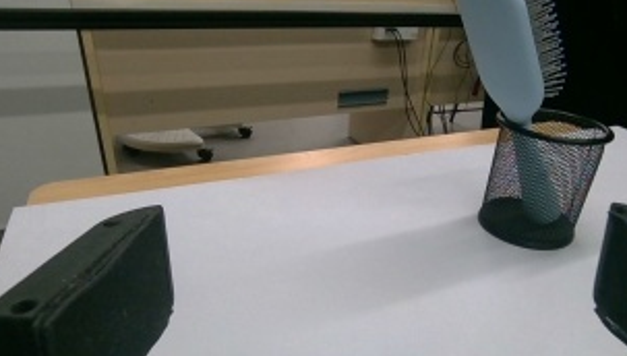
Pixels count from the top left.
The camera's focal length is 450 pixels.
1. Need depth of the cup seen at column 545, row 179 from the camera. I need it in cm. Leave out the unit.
34.3
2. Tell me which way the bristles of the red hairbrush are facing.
The hairbrush is light blue, not red, and its bristles face right.
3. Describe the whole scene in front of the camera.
A black mesh holder with a light blue hairbrush in it stands on a table with a white surface and a wooden edge. Two dark gripper fingers reach in from the left and right sides. Behind the table are beige panels, some hanging cables and part of a wheeled base on the floor.
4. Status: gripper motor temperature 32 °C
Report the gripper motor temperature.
The gripper motor temperature is 32 °C.
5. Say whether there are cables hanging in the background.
Yes, dark cables hang in the background.
